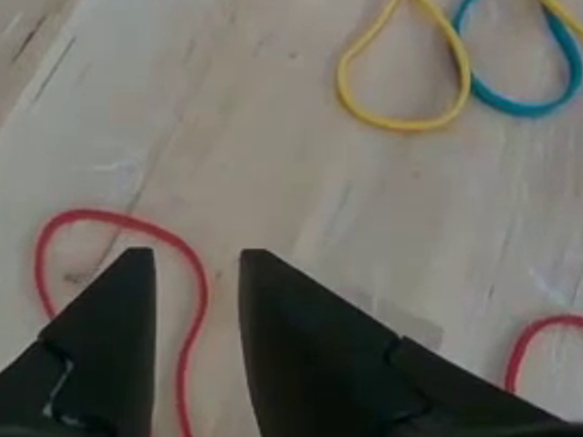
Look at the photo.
The additional distance from the camera to point (521, 286), beyond point (85, 371), is 139 millimeters.
Point (105, 1) appears at a camera distance of 210 millimeters.
Between point (367, 87) and point (202, 383), the greater distance from the camera belongs to point (367, 87).
Measured from the camera, point (222, 143) is 202 millimeters away.
Between point (202, 383) and point (105, 1), the distance is 119 millimeters.
